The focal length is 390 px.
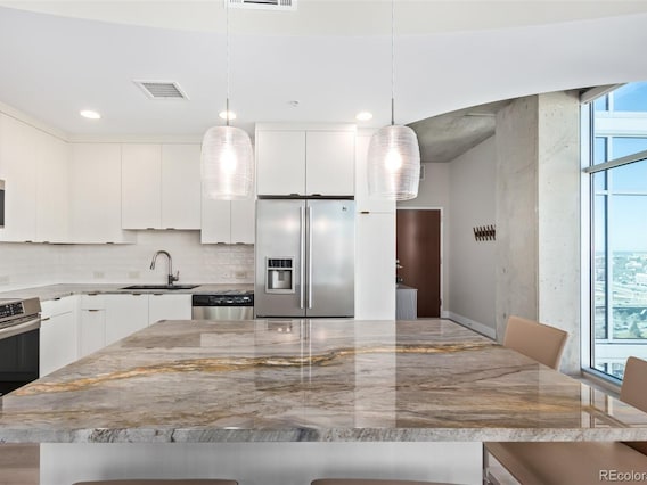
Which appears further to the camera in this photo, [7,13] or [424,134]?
[424,134]

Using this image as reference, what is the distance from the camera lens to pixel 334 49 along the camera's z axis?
7.63ft

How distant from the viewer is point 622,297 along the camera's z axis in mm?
3782

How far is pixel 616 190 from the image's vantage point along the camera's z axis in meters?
3.78

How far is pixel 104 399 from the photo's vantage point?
982 mm

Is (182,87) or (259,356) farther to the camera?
(182,87)

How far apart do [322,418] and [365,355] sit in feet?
1.87

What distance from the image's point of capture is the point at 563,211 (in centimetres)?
407

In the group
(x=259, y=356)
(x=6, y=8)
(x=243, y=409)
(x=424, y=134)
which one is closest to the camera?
(x=243, y=409)

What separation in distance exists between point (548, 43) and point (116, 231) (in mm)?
3986

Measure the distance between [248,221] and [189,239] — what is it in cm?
78

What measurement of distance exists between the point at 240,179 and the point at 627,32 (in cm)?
228

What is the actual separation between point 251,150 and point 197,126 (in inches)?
90.2

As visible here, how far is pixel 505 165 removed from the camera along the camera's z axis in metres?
4.73

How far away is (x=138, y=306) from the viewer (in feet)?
12.0

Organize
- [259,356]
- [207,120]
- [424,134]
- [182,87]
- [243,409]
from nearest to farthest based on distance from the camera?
[243,409], [259,356], [182,87], [207,120], [424,134]

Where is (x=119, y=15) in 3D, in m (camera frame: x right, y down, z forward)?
(-1.08, -1.20, 2.03)

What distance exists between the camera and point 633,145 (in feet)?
11.6

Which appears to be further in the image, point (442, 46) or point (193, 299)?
point (193, 299)

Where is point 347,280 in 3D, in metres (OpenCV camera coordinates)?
(0.22, 0.35, 3.66)

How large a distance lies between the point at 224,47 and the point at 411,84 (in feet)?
4.32

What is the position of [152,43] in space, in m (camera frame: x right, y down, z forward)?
(-0.98, -1.13, 2.21)

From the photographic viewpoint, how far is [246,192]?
1.74 m
